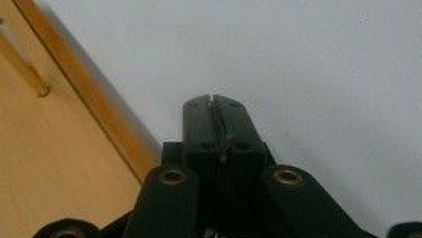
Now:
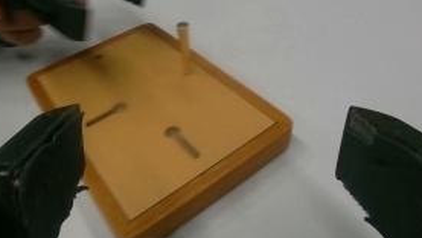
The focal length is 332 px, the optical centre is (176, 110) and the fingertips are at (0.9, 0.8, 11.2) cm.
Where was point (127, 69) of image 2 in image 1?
out of view
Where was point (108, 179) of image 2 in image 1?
out of view
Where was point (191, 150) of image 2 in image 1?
out of view
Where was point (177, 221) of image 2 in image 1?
out of view
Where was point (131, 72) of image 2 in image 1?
out of view
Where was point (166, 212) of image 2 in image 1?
out of view
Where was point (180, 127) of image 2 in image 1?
[0, 217]
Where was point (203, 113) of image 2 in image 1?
[45, 185]
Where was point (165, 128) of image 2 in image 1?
out of view
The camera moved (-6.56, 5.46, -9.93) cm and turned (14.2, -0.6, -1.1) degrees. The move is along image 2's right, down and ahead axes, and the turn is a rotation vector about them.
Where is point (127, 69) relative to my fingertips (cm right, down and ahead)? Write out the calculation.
In image 1: out of view, so can't triangulate
Depth by eye ~ 25.6 cm
Right of the camera = (x - centre x) * depth / focal length = (127 - 176) * 25.6 / 332 = -3.8 cm
Down from the camera = (y - centre y) * depth / focal length = (69 - 110) * 25.6 / 332 = -3.2 cm
From the fingertips = (right, down, depth) - fingertips = (-3.8, -3.2, 25.6) - (0.9, 0.8, 11.2) = (-4.7, -4.0, 14.4) cm
If I closed now, would that point be between the fingertips? no
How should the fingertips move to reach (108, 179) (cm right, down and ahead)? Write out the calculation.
In image 1: out of view, so can't triangulate
Depth by eye ~ 18.4 cm
Right of the camera = (x - centre x) * depth / focal length = (108 - 176) * 18.4 / 332 = -3.8 cm
Down from the camera = (y - centre y) * depth / focal length = (179 - 110) * 18.4 / 332 = 3.8 cm
From the fingertips = (right, down, depth) - fingertips = (-3.8, 3.8, 18.4) - (0.9, 0.8, 11.2) = (-4.7, 3.0, 7.2) cm
If I closed now, would that point be between the fingertips? no
